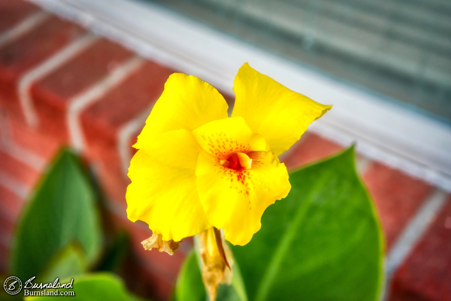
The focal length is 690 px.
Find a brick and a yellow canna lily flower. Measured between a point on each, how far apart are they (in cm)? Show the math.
Brick: at (73, 83), depth ≈ 57.2 cm
Yellow canna lily flower: at (214, 157), depth ≈ 32.0 cm
Offset across the image ≈ 13.5 cm
Depth offset = 57.2 − 32.0 = 25.2 cm
Straight-line distance = √(offset across the image² + depth offset²) = √(13.5² + 25.2²) = 28.6 cm
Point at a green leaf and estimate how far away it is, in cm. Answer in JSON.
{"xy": [57, 218], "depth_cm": 59.3}
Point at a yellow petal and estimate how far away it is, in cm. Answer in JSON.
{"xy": [166, 187], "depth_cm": 31.0}
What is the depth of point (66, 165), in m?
0.570
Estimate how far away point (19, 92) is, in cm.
57.6
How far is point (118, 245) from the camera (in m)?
0.592
